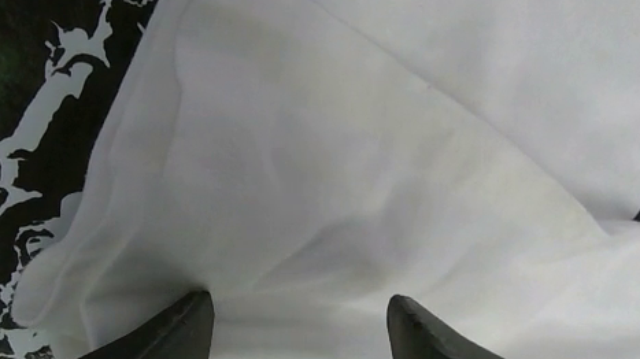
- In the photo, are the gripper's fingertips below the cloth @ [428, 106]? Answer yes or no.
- Yes.
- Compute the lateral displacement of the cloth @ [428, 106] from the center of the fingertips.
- With respect to the gripper tips, the lateral displacement of the cloth @ [428, 106] is 3.7cm right.
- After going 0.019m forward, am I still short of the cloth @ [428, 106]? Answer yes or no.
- yes
